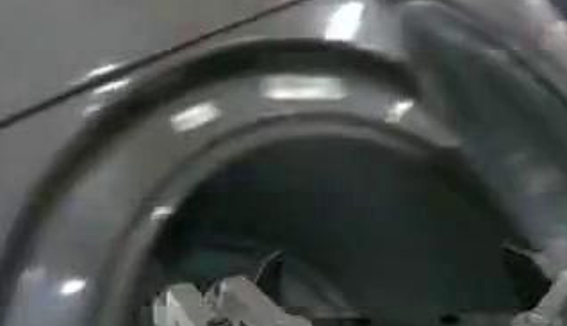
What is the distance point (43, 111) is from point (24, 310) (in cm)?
14.2

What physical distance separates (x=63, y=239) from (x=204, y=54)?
0.622 feet

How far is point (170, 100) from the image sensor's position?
1.600 feet

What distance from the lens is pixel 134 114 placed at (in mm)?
471

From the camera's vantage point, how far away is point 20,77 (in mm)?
459

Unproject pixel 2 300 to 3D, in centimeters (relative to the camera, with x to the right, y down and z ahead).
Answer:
(-16.8, 8.2, 39.0)

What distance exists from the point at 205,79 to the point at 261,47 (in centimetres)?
6.3

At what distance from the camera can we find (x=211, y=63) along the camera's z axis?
512mm

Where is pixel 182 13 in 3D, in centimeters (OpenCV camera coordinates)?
(-8.7, -13.3, 53.3)

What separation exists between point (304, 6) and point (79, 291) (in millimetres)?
333

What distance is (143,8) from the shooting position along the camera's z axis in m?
0.523

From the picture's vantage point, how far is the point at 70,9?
499 millimetres

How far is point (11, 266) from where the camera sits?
1.311 ft

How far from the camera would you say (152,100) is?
0.481 meters

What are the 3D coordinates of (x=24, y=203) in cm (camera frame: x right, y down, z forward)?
(-16.8, 2.6, 41.8)

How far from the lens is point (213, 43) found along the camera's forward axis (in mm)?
523
